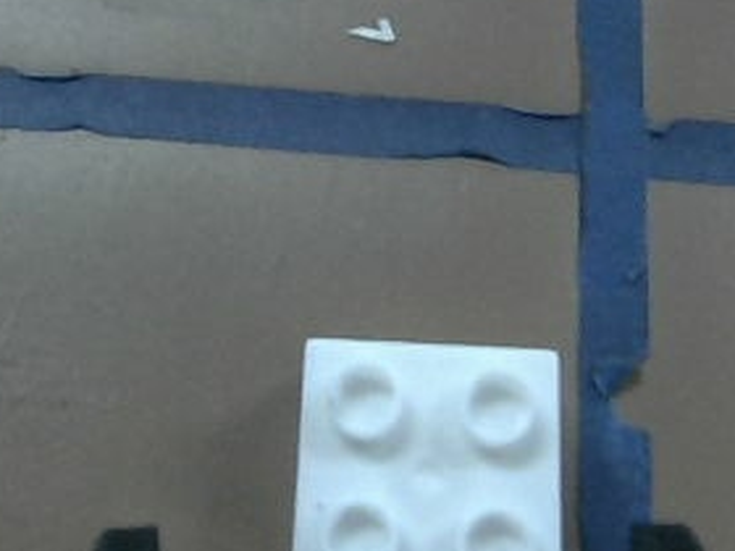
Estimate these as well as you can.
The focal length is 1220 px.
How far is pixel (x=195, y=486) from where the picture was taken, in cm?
I'd say 16.9 cm.
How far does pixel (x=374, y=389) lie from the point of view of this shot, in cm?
Its depth is about 15.1 cm.
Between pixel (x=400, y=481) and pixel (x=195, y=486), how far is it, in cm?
3.4 cm or so.
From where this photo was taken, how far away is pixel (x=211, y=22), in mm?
The camera is 188 mm from pixel (x=211, y=22).
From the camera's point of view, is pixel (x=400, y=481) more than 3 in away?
yes
